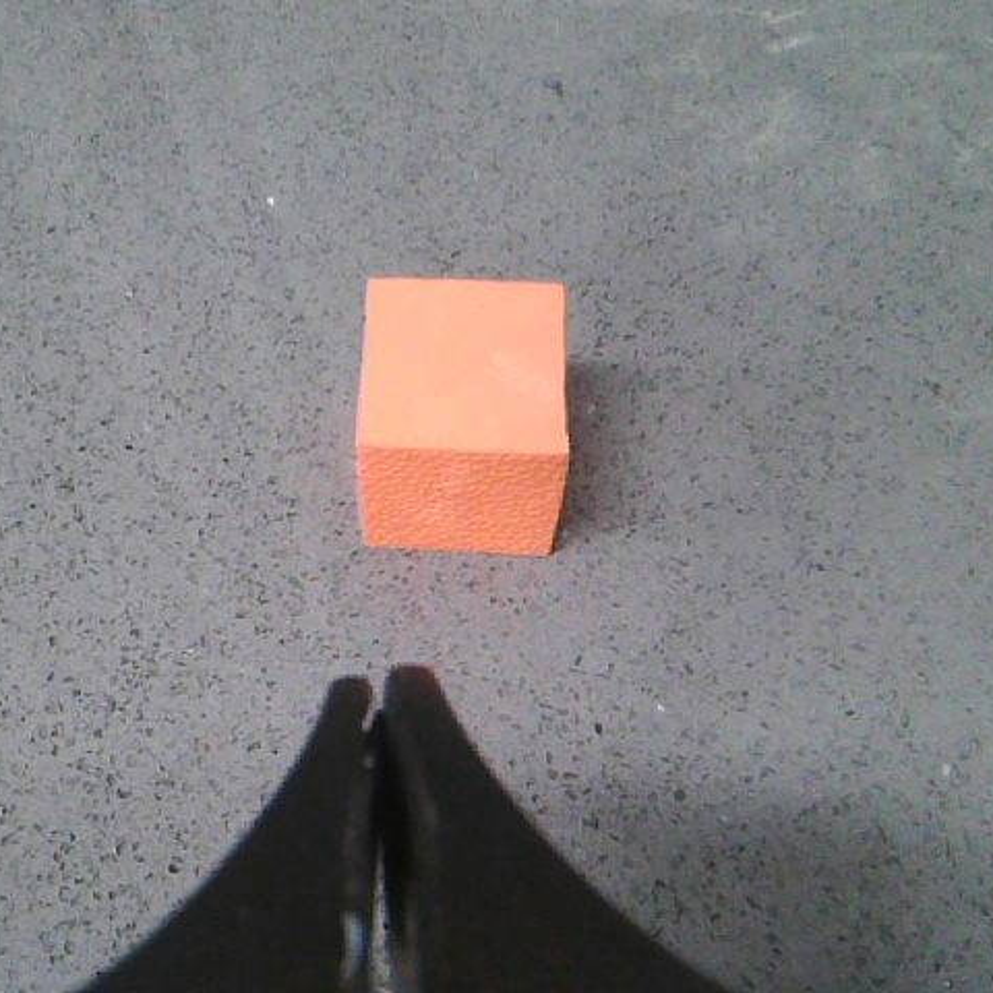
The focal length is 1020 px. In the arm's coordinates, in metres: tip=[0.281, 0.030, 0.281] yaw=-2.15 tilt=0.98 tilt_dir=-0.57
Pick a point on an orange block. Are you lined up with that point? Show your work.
Orange block: at (460, 404)
Going straight down, the gripper lands: below the picture
Offset right in the picture ≈ 0.016 m
Offset up in the picture ≈ 0.137 m
Picture right, in the arm's axes = (cos(yaw), sin(yaw)) = (cos(-2.15), sin(-2.15)) = (-0.547, -0.837)
Picture up, in the arm's axes = (-sin(yaw), cos(yaw)) = (0.837, -0.547)
Move = offset right * picture right + offset up * picture up = 0.016 * (-0.547, -0.837) + 0.137 * (0.837, -0.547) = (0.106, -0.088) m
Goal = tip + move = (0.281, 0.030) + (0.106, -0.088) = (0.387, -0.058) m
Length of the move = sqrt(0.106^2 + (-0.088)^2) = 0.138 m
Lined up (within 0.02 m)? 0.138 >= 0.02, so no
